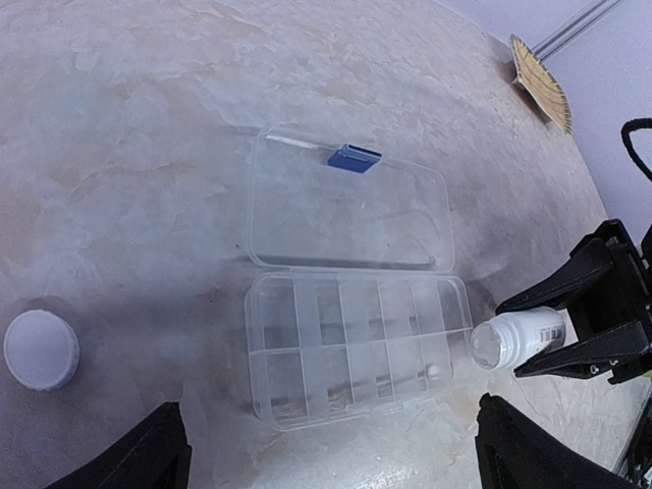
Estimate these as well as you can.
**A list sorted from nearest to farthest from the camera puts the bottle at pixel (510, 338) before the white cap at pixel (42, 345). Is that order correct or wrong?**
wrong

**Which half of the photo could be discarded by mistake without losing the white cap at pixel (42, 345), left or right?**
right

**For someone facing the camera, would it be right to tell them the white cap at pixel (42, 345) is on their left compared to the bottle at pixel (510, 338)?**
no

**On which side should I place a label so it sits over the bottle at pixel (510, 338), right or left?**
right

